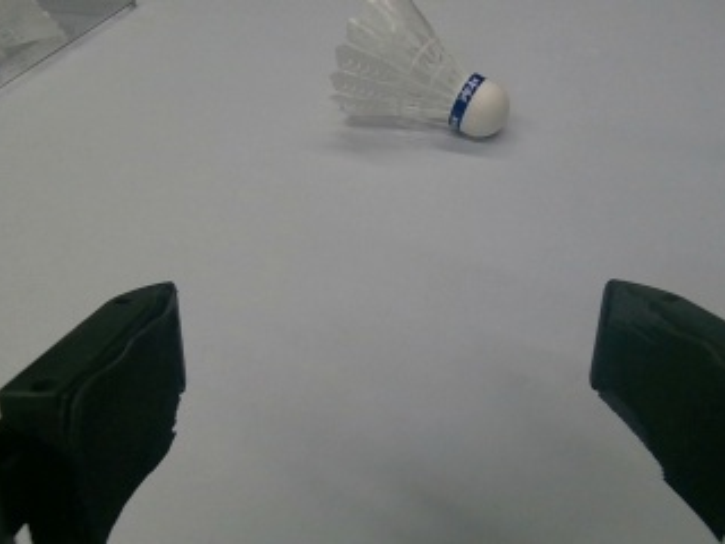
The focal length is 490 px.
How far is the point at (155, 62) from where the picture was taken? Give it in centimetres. 34.4
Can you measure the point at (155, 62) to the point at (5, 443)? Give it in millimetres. 347
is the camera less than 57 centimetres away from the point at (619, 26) yep
